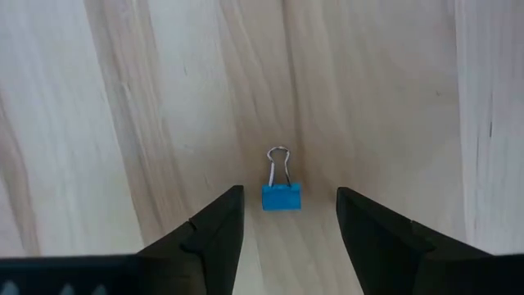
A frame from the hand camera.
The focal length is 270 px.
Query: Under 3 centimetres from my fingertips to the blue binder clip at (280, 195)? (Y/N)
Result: Y
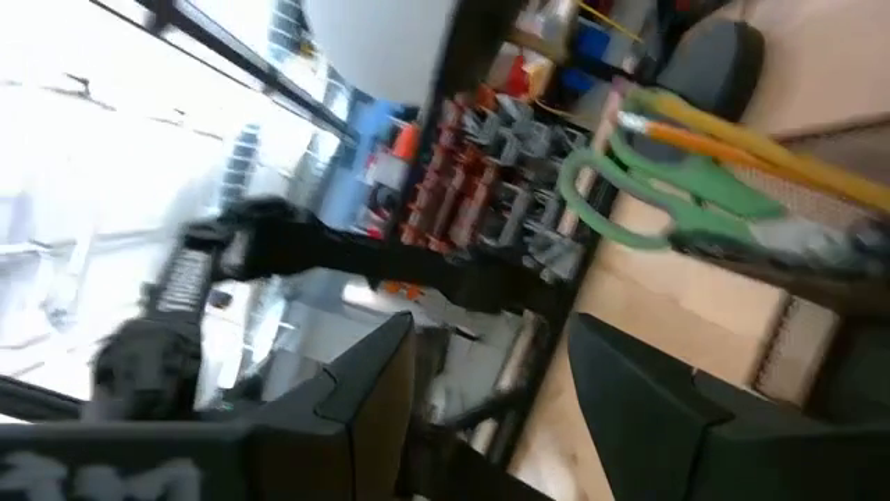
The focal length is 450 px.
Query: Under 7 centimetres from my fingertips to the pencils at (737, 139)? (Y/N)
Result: N
